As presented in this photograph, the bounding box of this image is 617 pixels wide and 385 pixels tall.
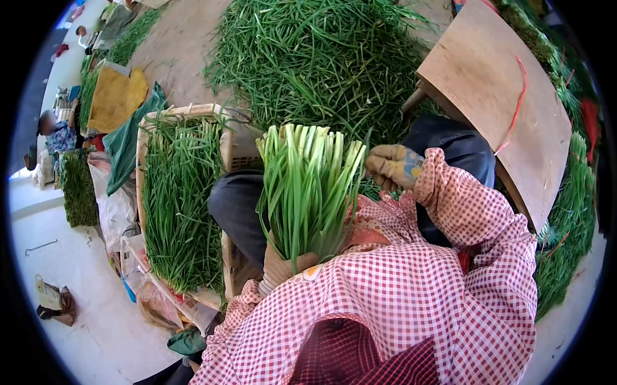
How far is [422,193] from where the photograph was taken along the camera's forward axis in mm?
257

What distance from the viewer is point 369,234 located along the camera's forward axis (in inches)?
12.24

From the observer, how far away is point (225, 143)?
45.0cm

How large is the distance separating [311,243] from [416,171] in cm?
19.8

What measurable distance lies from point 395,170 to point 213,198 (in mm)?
340

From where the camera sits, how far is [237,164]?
1.842 feet

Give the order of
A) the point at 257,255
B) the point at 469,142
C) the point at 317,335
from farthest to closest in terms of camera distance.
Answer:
the point at 257,255
the point at 469,142
the point at 317,335

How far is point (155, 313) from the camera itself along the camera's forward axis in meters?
0.618

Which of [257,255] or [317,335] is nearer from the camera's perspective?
[317,335]

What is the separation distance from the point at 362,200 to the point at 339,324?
0.445 m

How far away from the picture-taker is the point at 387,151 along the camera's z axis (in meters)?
0.293

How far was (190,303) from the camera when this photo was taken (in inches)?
27.02

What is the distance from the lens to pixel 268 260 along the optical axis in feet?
1.057

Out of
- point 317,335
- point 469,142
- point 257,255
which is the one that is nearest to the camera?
point 317,335

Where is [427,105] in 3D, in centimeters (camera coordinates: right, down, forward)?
(47.0, -33.2, 63.7)

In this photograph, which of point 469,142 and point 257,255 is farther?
point 257,255

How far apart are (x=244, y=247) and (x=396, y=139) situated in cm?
63.9

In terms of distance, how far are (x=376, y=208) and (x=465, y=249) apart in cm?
23.2

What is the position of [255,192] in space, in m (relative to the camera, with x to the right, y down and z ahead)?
(-0.105, 0.008, 0.371)

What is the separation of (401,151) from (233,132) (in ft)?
1.271

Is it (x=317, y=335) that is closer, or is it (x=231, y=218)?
(x=317, y=335)

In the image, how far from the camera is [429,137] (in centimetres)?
41.2

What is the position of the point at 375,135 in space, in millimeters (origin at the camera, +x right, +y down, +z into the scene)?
(230, -187, 653)
